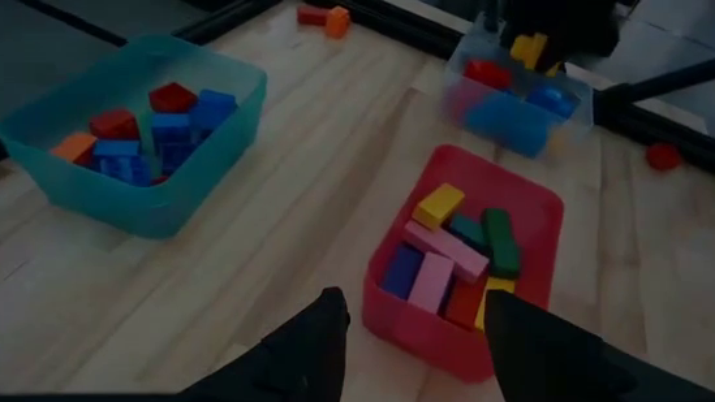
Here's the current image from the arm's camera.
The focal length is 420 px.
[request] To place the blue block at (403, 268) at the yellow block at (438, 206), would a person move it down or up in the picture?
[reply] up
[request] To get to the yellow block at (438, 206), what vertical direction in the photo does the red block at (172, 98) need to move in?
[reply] down
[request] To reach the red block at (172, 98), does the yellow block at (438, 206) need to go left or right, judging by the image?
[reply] left
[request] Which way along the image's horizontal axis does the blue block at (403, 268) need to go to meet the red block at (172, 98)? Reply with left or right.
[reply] left
